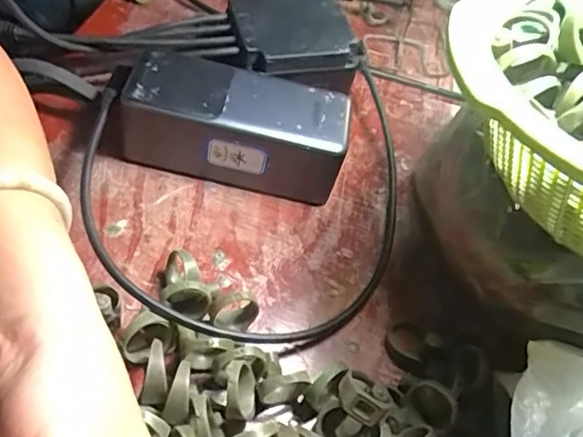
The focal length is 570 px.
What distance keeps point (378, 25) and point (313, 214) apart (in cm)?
21.6

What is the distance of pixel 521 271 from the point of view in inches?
9.77

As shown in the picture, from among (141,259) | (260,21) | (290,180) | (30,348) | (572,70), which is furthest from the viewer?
(260,21)

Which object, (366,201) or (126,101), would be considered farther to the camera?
(366,201)

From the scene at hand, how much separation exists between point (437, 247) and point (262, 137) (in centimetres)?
12.4

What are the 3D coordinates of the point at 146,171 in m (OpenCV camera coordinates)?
(-0.087, -0.028, 0.341)

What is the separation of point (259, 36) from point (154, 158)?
107 mm

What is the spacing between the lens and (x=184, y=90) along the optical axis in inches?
12.48

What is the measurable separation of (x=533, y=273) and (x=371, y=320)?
0.095 meters

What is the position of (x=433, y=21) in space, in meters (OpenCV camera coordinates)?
(0.127, -0.176, 0.505)

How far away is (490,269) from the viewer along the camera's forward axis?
258 millimetres

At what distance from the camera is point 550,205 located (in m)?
0.212

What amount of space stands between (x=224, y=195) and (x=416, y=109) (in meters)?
0.173

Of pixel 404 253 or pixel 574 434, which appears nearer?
pixel 574 434

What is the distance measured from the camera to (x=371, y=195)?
0.366 meters

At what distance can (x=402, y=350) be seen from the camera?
11.67 inches

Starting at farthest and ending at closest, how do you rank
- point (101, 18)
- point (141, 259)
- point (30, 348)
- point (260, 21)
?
1. point (101, 18)
2. point (260, 21)
3. point (141, 259)
4. point (30, 348)

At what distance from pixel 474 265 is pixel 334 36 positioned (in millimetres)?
184

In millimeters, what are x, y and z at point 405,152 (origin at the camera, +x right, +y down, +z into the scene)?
(81, -47, 399)

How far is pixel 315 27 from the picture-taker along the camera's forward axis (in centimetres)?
37.6

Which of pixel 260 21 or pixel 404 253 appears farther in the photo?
pixel 260 21

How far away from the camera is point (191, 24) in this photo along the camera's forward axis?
0.381m

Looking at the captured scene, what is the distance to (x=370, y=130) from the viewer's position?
0.404 metres
